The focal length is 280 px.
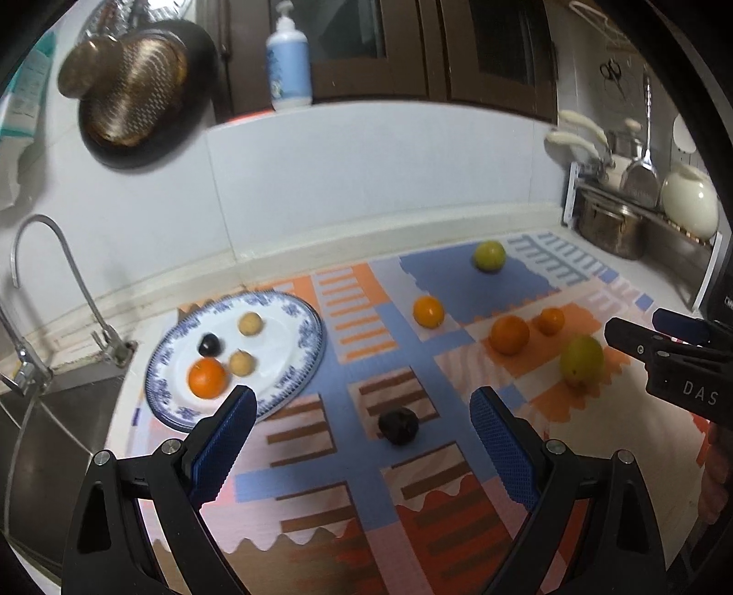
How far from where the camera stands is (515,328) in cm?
23.9

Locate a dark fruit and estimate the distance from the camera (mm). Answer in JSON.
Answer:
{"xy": [397, 426], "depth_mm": 184}

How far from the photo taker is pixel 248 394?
102 millimetres

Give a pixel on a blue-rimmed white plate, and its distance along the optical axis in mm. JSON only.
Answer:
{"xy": [303, 334], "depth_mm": 291}

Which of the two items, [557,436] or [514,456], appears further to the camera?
[557,436]

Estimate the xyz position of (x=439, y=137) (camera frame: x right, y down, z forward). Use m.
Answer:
(0.121, -0.277, 0.376)

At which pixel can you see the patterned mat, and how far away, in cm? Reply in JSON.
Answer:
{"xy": [358, 481], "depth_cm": 17.2}

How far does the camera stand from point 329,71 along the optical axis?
32.4cm

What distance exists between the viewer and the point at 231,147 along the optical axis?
0.30 m

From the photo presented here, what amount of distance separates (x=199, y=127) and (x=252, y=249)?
204mm

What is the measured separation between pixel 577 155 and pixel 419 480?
75.5cm

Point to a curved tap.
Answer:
(75, 274)

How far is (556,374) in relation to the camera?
223mm

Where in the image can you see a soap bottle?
[289,64]

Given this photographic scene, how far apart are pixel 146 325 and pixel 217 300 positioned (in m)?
0.14

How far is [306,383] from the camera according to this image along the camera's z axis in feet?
0.82

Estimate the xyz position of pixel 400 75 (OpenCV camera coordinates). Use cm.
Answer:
(6.4, -40.3, 35.4)

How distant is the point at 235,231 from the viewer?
0.37 meters

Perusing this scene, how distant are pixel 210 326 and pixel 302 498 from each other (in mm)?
249

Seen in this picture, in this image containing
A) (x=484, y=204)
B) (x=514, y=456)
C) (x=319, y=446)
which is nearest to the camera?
(x=514, y=456)

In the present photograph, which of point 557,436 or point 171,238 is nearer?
point 557,436

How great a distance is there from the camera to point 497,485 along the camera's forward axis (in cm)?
15.3

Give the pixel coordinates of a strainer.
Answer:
(133, 96)
